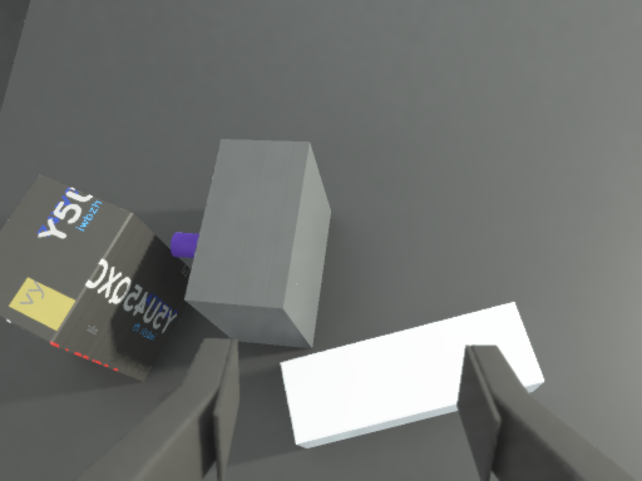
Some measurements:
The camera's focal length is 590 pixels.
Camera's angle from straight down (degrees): 25
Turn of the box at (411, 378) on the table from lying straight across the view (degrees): 13
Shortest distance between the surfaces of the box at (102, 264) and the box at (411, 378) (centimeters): 7
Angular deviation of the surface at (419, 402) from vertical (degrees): 90
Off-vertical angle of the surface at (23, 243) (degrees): 90
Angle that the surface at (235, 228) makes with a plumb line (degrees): 90
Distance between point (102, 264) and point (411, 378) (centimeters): 14
